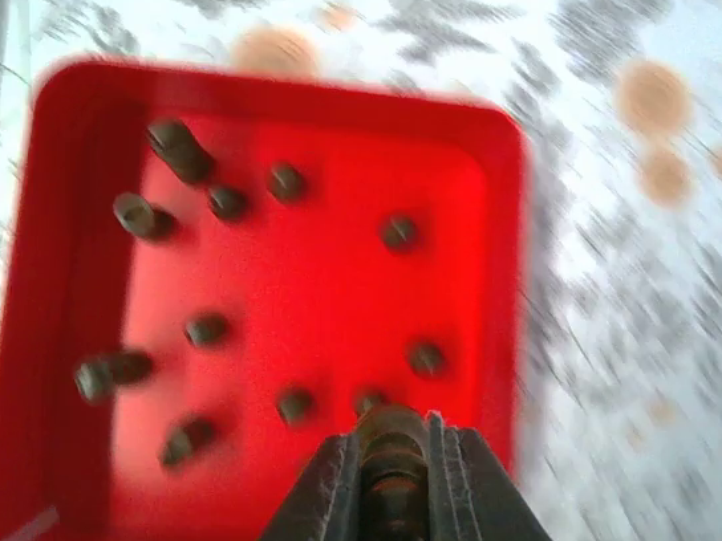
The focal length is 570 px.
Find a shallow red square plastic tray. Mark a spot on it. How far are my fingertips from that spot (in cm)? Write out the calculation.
Where the fingertips would meet: pixel (402, 464), depth ≈ 9.5 cm
Shallow red square plastic tray: pixel (311, 277), depth ≈ 26.0 cm
Ahead = object depth − fingertip depth = 26.0 − 9.5 = 16.5 cm
Right of the fingertips ≈ -3.9 cm
Down from the fingertips ≈ -2.7 cm
Straight-line distance = √(ahead² + right² + down²) = √(16.5² + (-3.9)² + (-2.7)²) = 17.2 cm
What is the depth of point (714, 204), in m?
0.297
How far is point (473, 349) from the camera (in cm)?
26.8
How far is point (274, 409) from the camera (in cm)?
25.2
